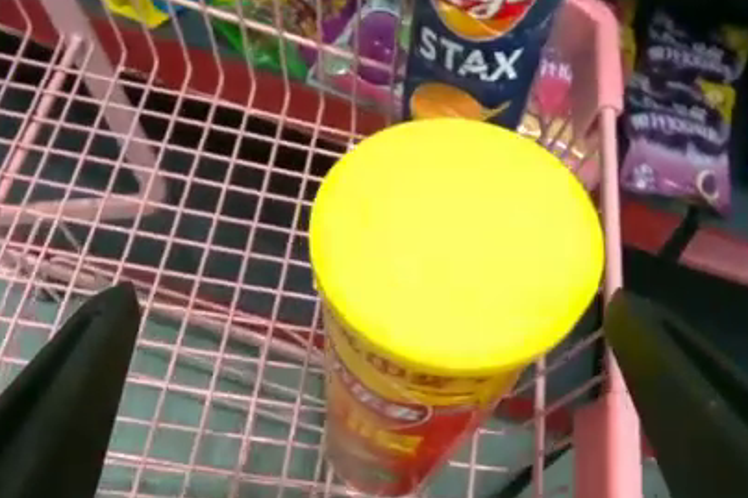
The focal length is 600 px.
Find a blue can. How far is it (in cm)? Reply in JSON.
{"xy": [482, 45], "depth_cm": 27.2}
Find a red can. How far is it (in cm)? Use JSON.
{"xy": [452, 269], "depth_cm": 14.2}
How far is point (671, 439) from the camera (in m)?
0.10
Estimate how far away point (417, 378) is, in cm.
14.5
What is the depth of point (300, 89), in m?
0.55
